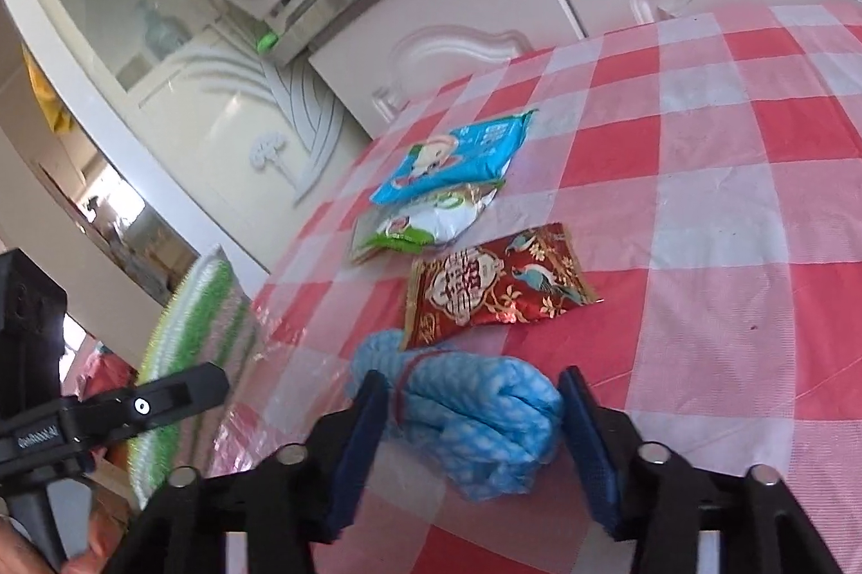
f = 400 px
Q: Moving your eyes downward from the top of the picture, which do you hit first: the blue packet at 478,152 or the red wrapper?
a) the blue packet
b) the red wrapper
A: a) the blue packet
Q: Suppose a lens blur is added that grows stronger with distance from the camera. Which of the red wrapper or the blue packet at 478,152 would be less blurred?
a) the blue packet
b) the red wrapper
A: b) the red wrapper
